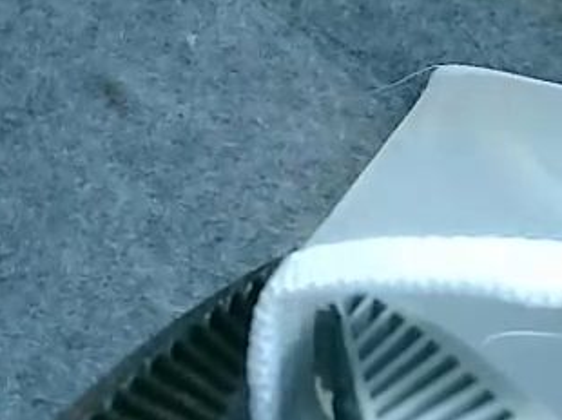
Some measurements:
Operator: Seen from the camera, which is farther off, pixel (290, 243) or pixel (252, 370)?
Robot: pixel (290, 243)
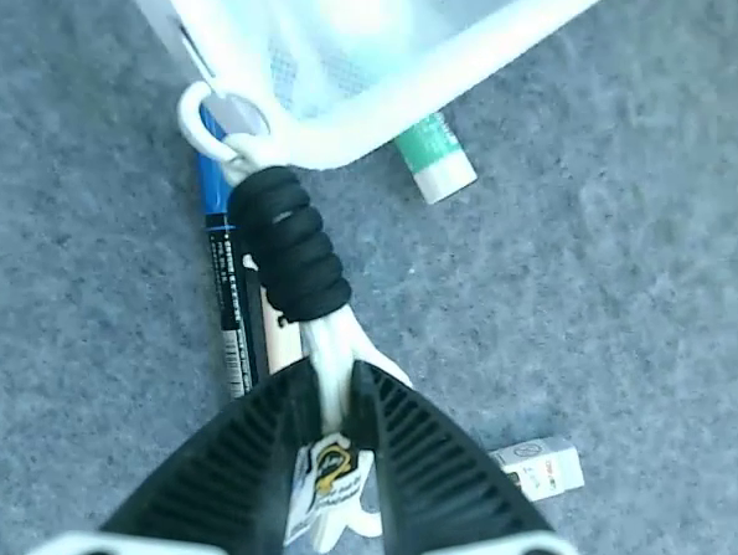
Operator: Seen from the camera, which is farther off, pixel (689, 124) or pixel (243, 471)?
Robot: pixel (689, 124)
